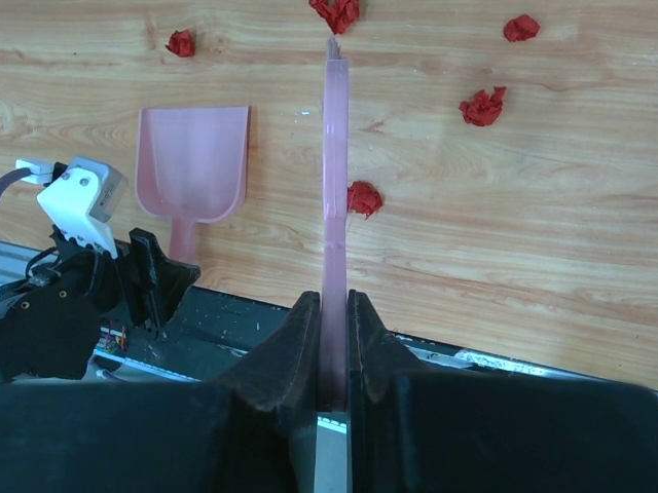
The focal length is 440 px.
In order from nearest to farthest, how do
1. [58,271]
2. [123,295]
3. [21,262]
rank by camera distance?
[58,271], [123,295], [21,262]

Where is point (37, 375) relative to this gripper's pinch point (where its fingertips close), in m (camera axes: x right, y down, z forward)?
(-0.170, 0.061, 0.115)

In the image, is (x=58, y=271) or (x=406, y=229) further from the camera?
(x=406, y=229)

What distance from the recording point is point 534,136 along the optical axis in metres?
0.38

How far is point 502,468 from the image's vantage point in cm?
2.9

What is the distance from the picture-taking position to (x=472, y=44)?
38.8cm

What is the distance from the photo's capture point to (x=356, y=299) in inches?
5.05

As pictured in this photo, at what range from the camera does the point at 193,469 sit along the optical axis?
30 mm

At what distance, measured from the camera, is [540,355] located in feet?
1.36

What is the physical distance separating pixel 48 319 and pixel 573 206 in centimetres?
41.1

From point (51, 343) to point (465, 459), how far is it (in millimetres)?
306

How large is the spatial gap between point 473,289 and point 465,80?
0.19 meters

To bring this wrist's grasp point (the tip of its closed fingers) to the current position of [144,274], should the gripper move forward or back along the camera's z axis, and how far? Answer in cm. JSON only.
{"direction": "forward", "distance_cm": 23.2}

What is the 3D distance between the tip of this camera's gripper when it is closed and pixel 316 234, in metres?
0.32

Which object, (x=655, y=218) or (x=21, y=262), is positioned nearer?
(x=655, y=218)

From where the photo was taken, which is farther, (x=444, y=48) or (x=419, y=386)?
(x=444, y=48)

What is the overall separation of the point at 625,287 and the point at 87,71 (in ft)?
2.05

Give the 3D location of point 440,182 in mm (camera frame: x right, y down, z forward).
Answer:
(106, -61, 418)

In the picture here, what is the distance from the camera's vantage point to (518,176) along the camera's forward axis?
394 millimetres

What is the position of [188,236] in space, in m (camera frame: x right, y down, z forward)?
(-0.163, -0.011, 0.514)

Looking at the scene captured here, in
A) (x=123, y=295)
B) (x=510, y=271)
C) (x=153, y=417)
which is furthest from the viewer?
(x=510, y=271)

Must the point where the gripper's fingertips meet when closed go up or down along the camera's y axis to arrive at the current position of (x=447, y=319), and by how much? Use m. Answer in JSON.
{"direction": "down", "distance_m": 0.056}

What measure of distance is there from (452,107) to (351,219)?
0.14 m

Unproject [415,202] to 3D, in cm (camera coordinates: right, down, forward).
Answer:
(8.5, -4.2, 42.9)

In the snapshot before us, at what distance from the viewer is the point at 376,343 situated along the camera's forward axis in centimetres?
9.3

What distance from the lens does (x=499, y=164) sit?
0.40 m

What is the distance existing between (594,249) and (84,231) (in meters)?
0.43
